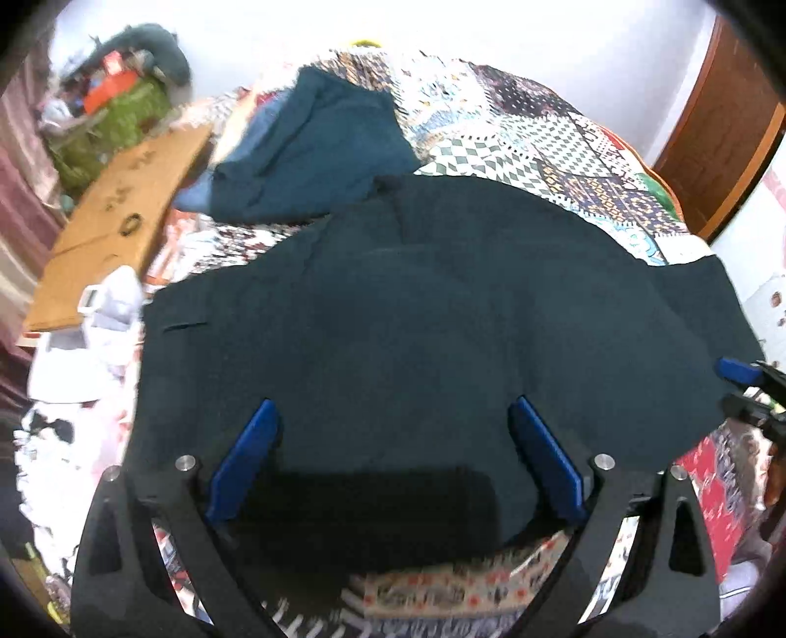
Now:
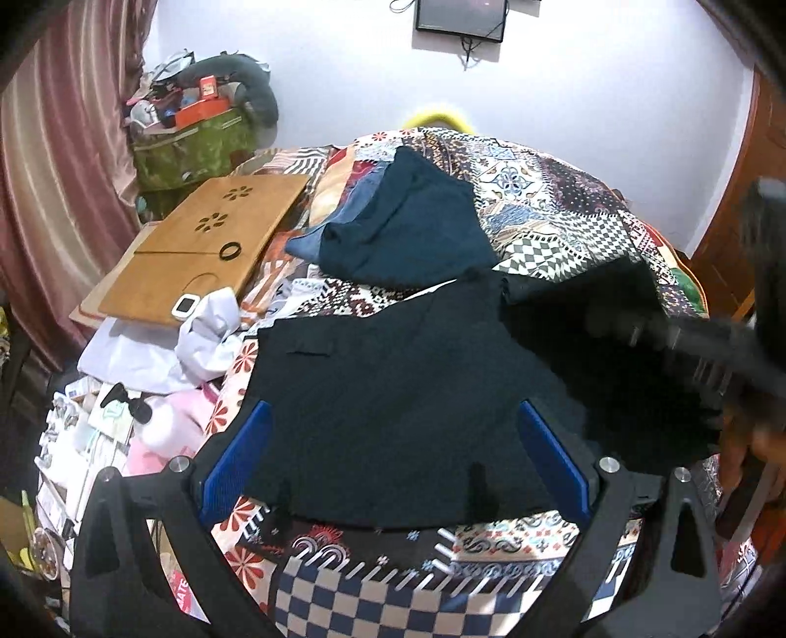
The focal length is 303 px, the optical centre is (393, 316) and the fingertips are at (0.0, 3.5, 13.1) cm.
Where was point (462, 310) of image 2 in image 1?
[367, 228]
